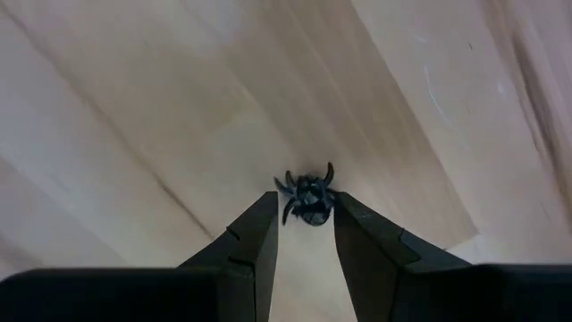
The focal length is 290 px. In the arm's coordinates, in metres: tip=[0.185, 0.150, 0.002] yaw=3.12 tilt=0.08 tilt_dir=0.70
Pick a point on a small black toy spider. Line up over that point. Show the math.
Small black toy spider: pixel (306, 199)
Going straight down, the gripper lands at: (312, 201)
Error right in the picture: about -0.003 m
Error up in the picture: about 0.000 m
Picture right, in the arm's axes = (cos(yaw), sin(yaw)) = (cos(3.12), sin(3.12)) = (-1.000, 0.022)
Picture up, in the arm's axes = (-sin(yaw), cos(yaw)) = (-0.022, -1.000)
Move = error right * picture right + error up * picture up = -0.003 * (-1.000, 0.022) + 0.000 * (-0.022, -1.000) = (0.003, 0.000) m
New position = tip + move = (0.185, 0.150) + (0.003, 0.000) = (0.188, 0.150) m
Distance to move = sqrt(0.003^2 + 0.000^2) = 0.003 m
Lined up before the move (within 0.02 m)? 0.003 < 0.02, so yes
